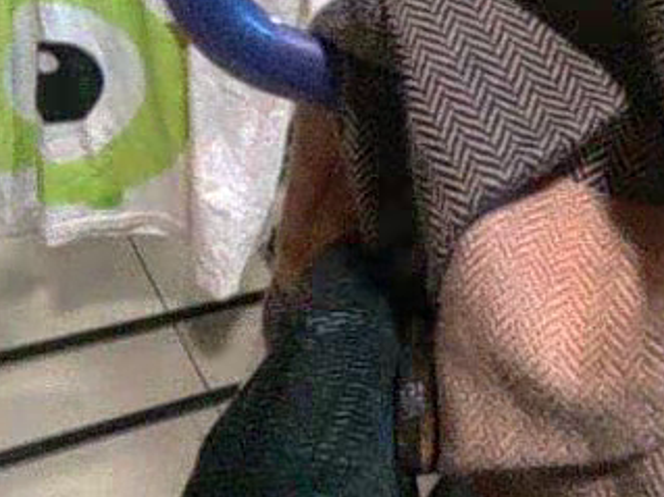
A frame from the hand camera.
How far does the camera sit from pixel (x=315, y=279)? In inches, please. Round it. Number only.
3
Check whether pixel (x=662, y=304) lies at a greater depth than pixel (x=105, y=163).
No
please estimate depth for pixel (x=640, y=298)
In inches, please. Round it. Number only.
2
From the viewpoint of this shot, is pixel (x=560, y=491) under 6 inches away?
Yes
Give me the range from the camera to pixel (x=381, y=223). In inches, please. Round it. Number only.
3
